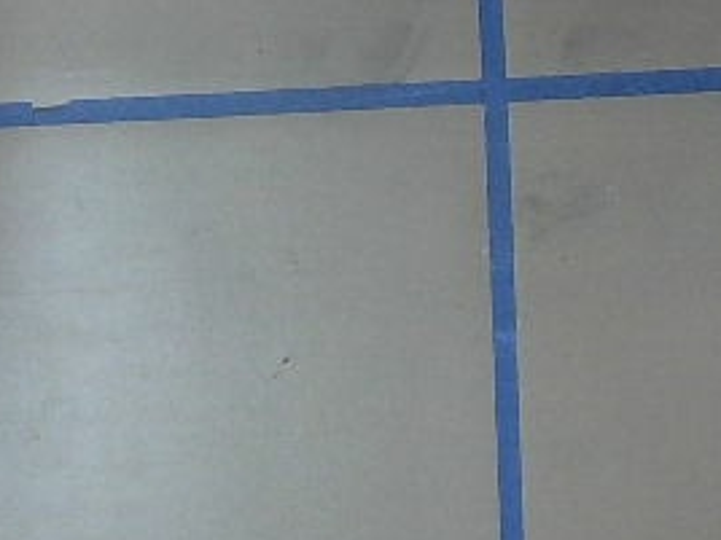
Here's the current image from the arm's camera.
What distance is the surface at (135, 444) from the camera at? 54.6 cm
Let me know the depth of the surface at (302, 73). 50.3 cm
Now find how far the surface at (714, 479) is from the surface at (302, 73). 24.3 cm
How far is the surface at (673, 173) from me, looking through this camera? 50.0 cm
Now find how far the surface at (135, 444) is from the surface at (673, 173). 25.2 cm
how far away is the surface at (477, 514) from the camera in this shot 54.2 cm
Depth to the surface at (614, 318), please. 51.7 cm
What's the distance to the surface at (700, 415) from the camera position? 52.4 cm
